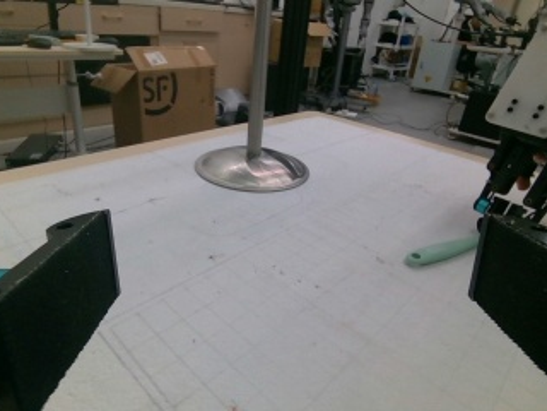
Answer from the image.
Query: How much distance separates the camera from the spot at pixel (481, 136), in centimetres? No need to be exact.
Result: 303 cm
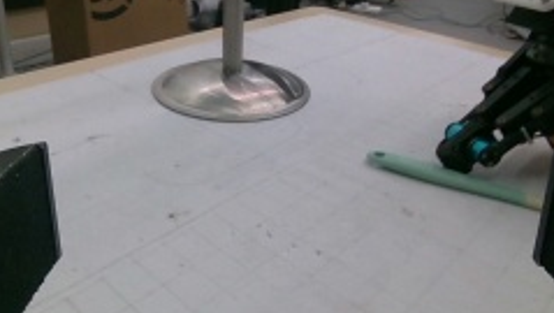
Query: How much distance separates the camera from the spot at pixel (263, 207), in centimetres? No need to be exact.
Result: 32 cm
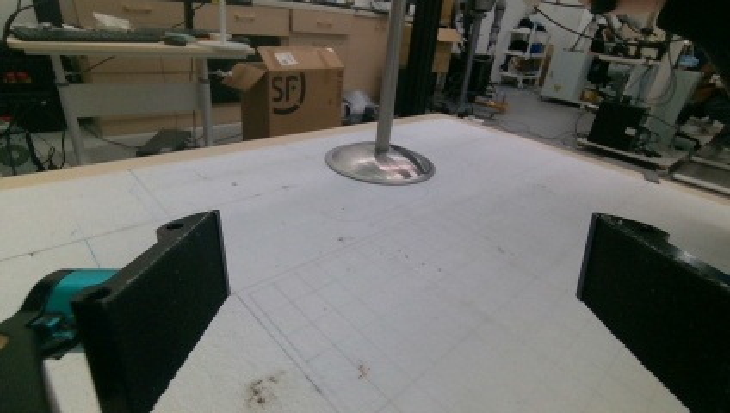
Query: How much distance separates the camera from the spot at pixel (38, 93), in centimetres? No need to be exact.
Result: 200 cm
